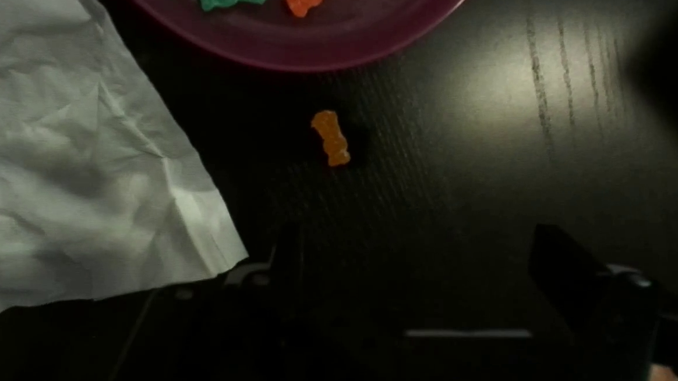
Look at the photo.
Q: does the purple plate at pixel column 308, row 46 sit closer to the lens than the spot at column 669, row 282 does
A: Yes
